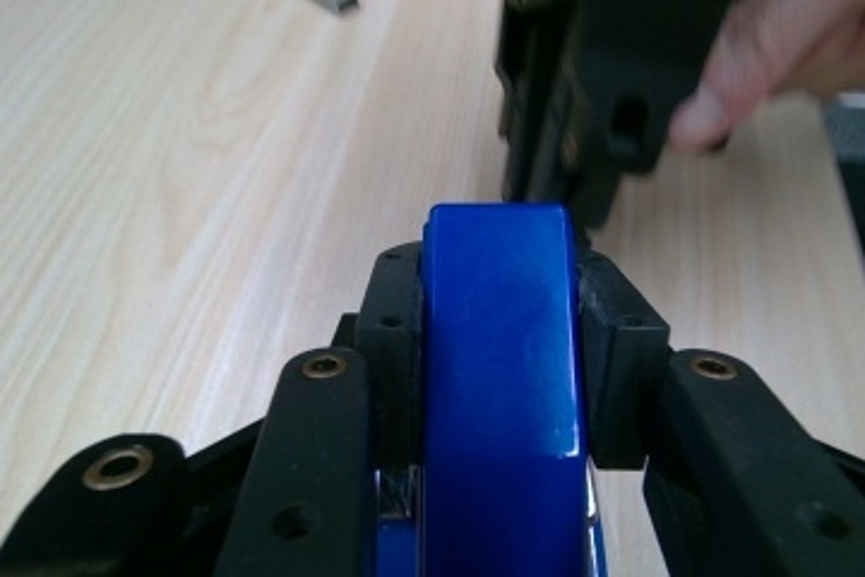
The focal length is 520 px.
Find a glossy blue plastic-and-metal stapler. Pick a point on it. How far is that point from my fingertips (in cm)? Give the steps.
Where the fingertips would meet: at (500, 298), depth ≈ 11.2 cm
Glossy blue plastic-and-metal stapler: at (500, 349), depth ≈ 7.1 cm
Forward = object depth − fingertip depth = 7.1 − 11.2 = -4.1 cm
Right of the fingertips ≈ -0.4 cm
Down from the fingertips ≈ 0.6 cm
Total distance = √(forward² + right² + down²) = √((-4.1)² + (-0.4)² + 0.6²) = 4.2 cm
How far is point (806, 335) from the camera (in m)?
0.164
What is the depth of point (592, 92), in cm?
10.1
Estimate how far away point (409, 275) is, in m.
0.080
